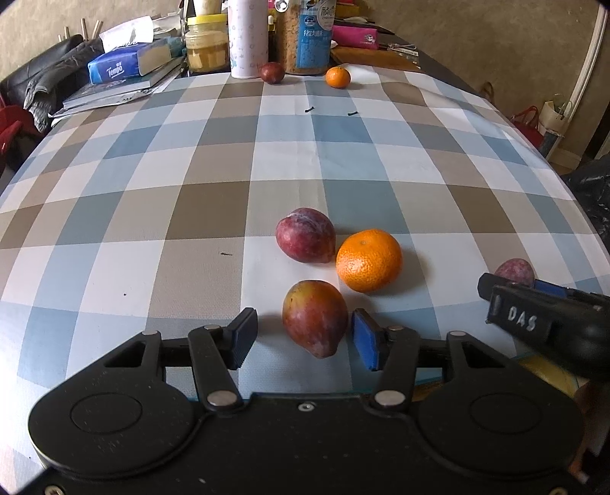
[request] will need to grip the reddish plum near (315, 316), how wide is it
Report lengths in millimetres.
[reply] roughly 36 mm
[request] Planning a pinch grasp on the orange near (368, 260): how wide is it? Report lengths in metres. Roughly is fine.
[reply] roughly 0.04 m
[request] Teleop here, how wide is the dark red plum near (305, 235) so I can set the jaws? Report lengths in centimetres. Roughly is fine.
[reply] roughly 4 cm
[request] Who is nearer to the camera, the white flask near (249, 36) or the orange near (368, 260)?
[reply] the orange
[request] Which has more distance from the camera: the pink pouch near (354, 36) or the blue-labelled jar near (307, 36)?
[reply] the pink pouch
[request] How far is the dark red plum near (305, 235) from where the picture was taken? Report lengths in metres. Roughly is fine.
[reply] roughly 0.17 m
